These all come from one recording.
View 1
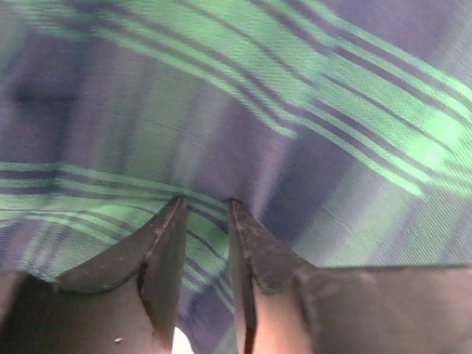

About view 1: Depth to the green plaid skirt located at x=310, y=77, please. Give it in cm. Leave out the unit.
13.2

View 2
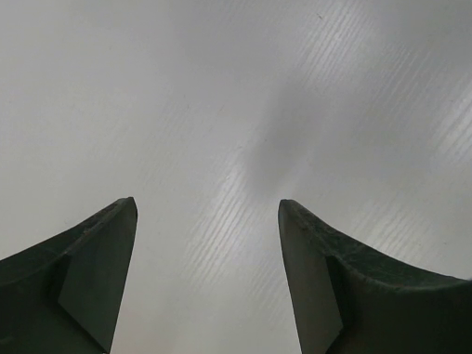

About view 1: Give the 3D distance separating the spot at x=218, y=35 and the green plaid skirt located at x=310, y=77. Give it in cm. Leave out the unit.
3.7

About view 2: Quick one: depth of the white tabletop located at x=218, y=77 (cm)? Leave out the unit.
27.2

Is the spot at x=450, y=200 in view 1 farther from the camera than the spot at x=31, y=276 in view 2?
Yes

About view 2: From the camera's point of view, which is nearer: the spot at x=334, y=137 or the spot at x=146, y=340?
spot at x=334, y=137

